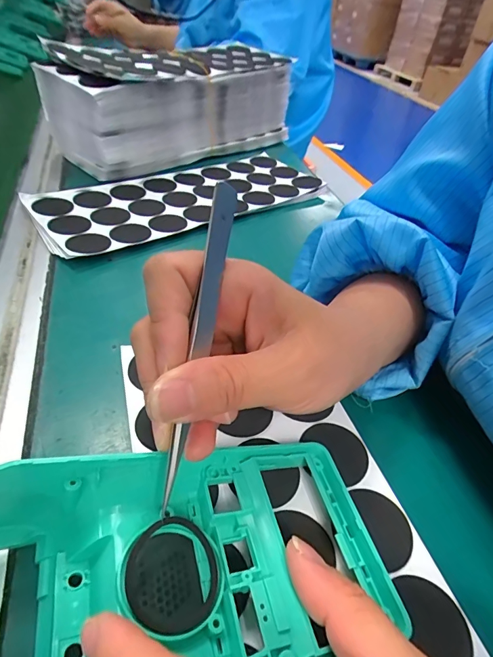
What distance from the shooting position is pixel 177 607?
0.138m

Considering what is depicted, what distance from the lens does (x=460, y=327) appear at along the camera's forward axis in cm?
19.6

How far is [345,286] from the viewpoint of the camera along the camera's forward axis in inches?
10.02

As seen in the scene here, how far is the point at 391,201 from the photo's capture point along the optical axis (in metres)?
0.279

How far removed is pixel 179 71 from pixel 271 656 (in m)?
0.493

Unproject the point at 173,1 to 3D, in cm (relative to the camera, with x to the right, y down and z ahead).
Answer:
(-36.3, -161.8, 195.4)

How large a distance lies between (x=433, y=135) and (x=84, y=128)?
333mm

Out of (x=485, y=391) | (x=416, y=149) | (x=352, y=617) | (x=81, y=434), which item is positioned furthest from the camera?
(x=416, y=149)

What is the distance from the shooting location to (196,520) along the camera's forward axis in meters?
0.163

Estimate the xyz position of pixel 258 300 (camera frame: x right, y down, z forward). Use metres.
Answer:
(0.005, -0.011, 0.153)

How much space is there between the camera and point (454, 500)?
0.646 feet

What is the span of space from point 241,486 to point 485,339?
0.127 meters

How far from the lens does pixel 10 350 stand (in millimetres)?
240

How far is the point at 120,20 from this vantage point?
99.3cm

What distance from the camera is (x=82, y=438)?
203 mm

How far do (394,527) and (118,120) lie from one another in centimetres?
41.5

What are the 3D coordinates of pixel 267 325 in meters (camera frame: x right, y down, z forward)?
(0.008, -0.001, 0.156)

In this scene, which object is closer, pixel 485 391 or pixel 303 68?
pixel 485 391

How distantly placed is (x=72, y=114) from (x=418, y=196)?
34.2 cm

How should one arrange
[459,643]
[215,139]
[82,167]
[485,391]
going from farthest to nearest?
[215,139], [82,167], [485,391], [459,643]

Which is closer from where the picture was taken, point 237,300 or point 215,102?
point 237,300

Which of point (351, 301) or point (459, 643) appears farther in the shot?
point (351, 301)

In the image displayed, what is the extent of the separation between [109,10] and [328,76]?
530mm
